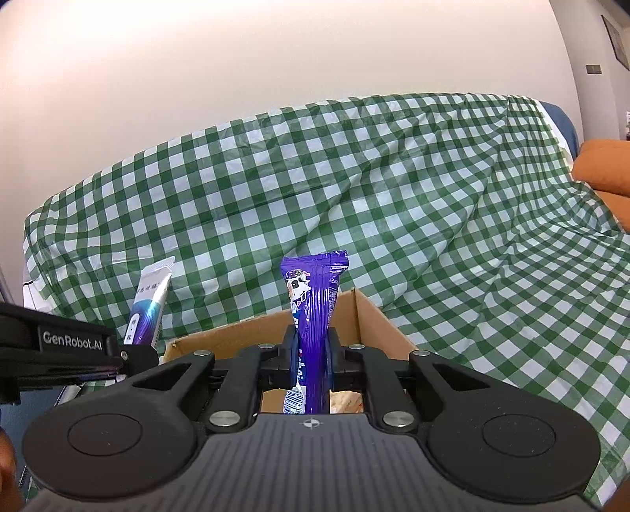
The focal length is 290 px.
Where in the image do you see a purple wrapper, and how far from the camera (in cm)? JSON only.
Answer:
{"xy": [313, 299], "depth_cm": 13.9}

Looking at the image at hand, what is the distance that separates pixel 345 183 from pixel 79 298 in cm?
67.4

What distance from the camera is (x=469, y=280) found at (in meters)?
0.59

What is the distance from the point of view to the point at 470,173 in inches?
26.06

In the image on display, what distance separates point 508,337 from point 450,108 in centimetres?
64.1

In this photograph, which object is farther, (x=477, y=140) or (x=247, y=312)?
(x=477, y=140)

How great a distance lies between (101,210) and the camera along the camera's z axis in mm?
553

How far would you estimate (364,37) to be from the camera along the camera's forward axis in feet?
2.17

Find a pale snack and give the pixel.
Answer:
(347, 400)

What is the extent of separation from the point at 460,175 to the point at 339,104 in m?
0.35

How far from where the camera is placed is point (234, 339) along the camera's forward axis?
1.303ft

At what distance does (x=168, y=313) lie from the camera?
588 millimetres

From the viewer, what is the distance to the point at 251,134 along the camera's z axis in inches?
23.95

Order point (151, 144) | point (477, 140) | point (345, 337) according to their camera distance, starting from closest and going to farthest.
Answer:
point (345, 337), point (151, 144), point (477, 140)

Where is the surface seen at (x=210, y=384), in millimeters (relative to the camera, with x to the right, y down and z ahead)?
(-31, 36, 80)

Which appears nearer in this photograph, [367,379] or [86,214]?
[367,379]

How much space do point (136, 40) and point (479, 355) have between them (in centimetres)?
106.1

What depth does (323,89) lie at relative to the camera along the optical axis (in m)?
0.67

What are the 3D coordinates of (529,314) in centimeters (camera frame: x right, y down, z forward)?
(40.6, 9.4, 43.4)
